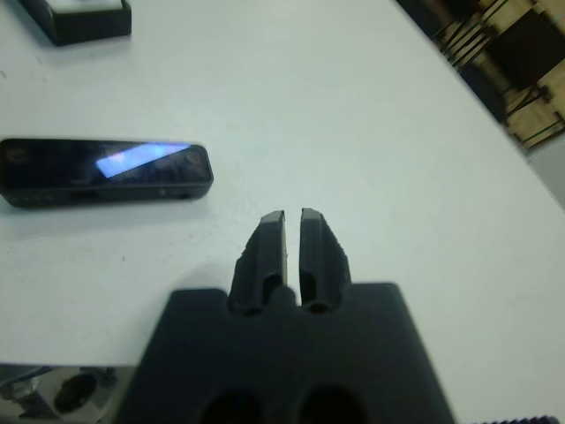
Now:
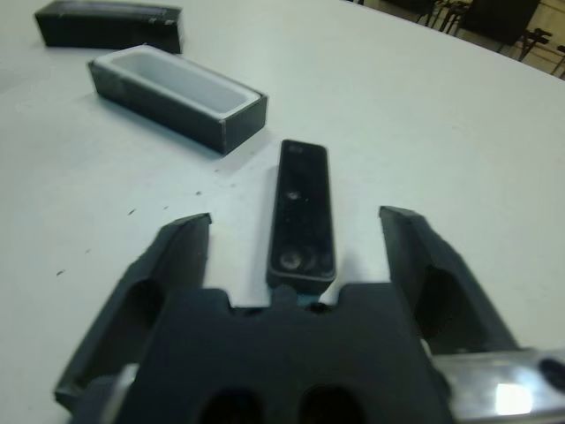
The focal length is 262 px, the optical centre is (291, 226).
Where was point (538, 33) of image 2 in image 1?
[544, 91]
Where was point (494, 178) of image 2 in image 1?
[328, 176]
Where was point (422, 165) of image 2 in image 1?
[268, 137]
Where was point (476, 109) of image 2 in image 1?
[376, 117]
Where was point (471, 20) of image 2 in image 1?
[495, 49]
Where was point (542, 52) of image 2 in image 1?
[539, 111]
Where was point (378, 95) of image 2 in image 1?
[287, 62]
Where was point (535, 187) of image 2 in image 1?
[361, 197]
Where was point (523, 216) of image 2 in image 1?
[322, 212]
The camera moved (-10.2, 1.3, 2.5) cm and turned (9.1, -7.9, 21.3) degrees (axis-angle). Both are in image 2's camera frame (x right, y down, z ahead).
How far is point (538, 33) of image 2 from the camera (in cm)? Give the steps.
Same point in image 1: (544, 91)
Lens distortion: too large to triangulate
Depth ≈ 179.2 cm
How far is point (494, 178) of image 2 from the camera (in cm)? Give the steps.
Same point in image 1: (328, 176)
Lens distortion: small
Without the rotation = (328, 176) rotated by (-9.1, 7.9, -21.3) degrees = (350, 200)
Disparity in x = 350 - 494 = -144 px
Pixels from centre = 350 - 291 = 59 px
Depth = (focal length × move right - pixels from centre × move ahead) / disparity = (262 × (-10.2) - 59 × 2.5) / (-144) = (-2672.4 - 147.5) / (-144) = -2819.9 / (-144) = 19.6 cm
